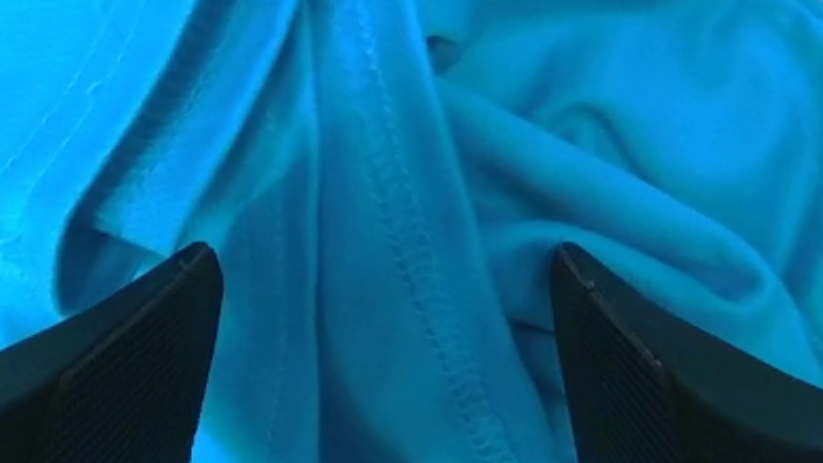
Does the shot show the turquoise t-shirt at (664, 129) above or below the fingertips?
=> above
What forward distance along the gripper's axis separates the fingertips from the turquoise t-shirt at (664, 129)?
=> roughly 1.1 inches
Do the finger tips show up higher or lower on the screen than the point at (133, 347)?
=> higher
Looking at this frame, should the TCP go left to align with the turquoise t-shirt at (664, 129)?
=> no
